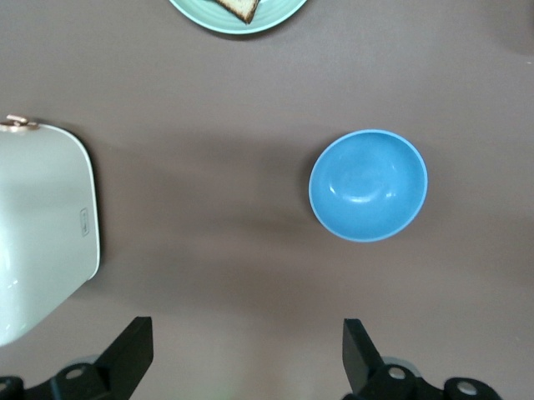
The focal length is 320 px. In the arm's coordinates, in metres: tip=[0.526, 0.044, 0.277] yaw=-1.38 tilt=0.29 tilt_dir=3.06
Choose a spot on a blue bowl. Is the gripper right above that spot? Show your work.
Blue bowl: at (370, 178)
Where the gripper would land: (278, 172)
Offset right in the image ≈ 0.118 m
Offset up in the image ≈ -0.006 m
Image right, in the arm's axes = (cos(yaw), sin(yaw)) = (cos(-1.38), sin(-1.38)) = (0.190, -0.982)
Image up, in the arm's axes = (-sin(yaw), cos(yaw)) = (0.982, 0.190)
Move = offset right * image right + offset up * image up = 0.118 * (0.190, -0.982) + (-0.006) * (0.982, 0.190) = (0.017, -0.117) m
Goal = tip + move = (0.526, 0.044) + (0.017, -0.117) = (0.543, -0.073) m
Length of the move = sqrt(0.017^2 + (-0.117)^2) = 0.118 m
Lined up (within 0.02 m)? 0.118 >= 0.02, so no
